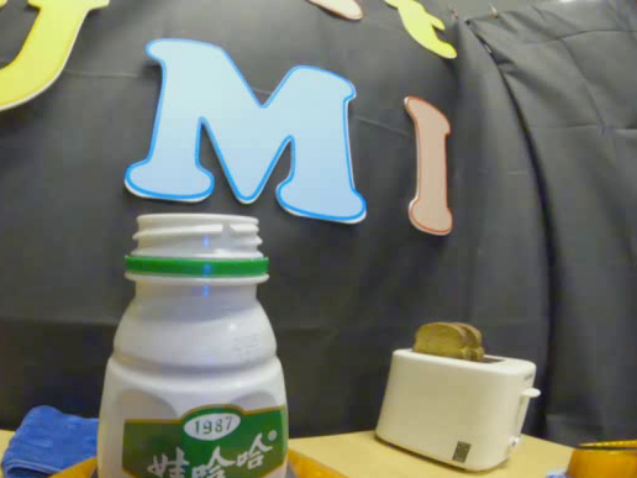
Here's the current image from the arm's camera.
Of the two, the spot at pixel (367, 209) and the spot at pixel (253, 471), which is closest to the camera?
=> The spot at pixel (253, 471) sits closer.
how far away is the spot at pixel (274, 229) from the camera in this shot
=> Roughly 0.576m.
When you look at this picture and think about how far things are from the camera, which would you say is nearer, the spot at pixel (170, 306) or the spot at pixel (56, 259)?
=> It's the spot at pixel (170, 306).
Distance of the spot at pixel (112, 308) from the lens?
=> 0.441m or so.
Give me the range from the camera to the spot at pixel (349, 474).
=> Its depth is about 0.432m.
